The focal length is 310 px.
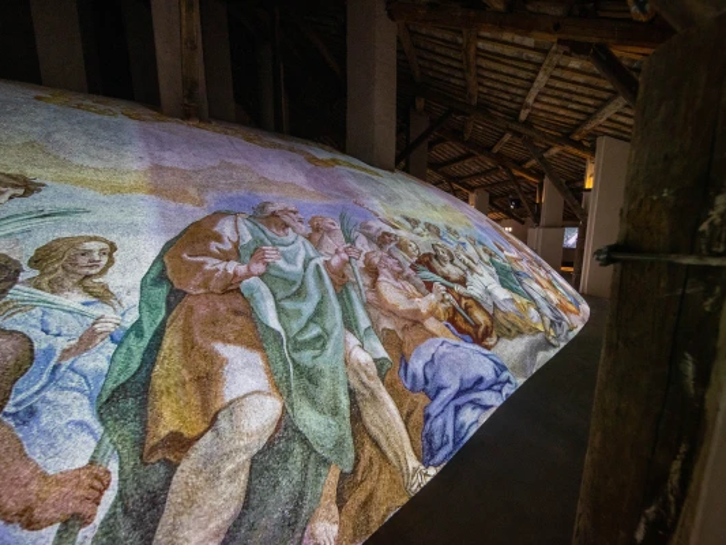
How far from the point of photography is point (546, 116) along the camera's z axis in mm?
7503

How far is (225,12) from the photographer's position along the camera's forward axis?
765cm

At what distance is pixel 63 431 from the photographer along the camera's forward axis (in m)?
1.55

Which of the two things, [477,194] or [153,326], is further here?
[477,194]

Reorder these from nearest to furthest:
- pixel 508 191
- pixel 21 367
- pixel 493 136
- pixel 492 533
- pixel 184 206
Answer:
pixel 21 367
pixel 492 533
pixel 184 206
pixel 493 136
pixel 508 191

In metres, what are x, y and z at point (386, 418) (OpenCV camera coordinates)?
(0.17, 1.06, 2.26)

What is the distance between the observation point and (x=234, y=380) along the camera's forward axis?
197cm

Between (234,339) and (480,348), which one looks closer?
(234,339)

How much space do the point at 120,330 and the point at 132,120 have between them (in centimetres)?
340

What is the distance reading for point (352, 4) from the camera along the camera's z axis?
20.1ft

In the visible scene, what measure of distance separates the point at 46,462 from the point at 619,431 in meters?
2.51

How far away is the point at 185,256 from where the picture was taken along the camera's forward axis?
2.45 metres

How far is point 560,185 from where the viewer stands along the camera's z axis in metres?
9.01

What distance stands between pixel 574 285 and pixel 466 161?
6.73 m

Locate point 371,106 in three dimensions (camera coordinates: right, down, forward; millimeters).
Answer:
(174, -3347, 6321)

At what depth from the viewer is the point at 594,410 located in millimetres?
1376

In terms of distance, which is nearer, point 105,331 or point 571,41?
point 105,331

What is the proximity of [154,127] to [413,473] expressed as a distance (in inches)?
187

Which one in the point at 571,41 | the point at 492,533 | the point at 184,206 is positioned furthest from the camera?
the point at 571,41

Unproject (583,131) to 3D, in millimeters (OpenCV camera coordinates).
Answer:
(5178, -3298, 7252)

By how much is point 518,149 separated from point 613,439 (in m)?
11.3

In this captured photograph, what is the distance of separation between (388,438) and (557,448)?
5.26 ft

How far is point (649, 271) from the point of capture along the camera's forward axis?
1106 mm
